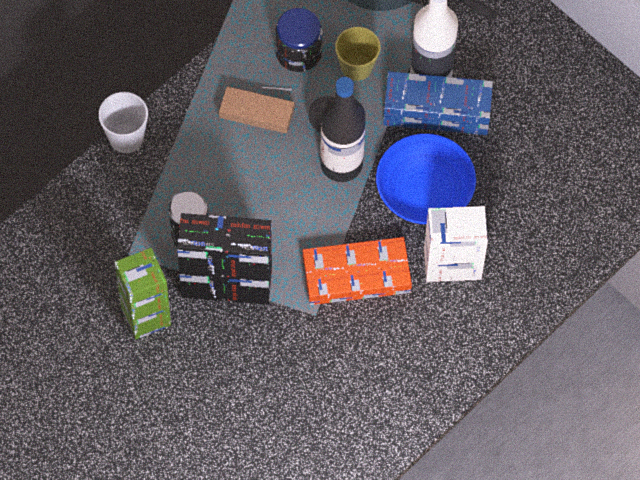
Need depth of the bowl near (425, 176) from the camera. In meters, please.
roughly 4.88 m
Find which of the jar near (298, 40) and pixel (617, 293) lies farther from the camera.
pixel (617, 293)
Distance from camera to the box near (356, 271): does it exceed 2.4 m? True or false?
true
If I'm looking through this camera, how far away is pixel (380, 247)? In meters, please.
roughly 4.78 m
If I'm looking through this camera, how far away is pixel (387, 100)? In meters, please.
roughly 4.87 m
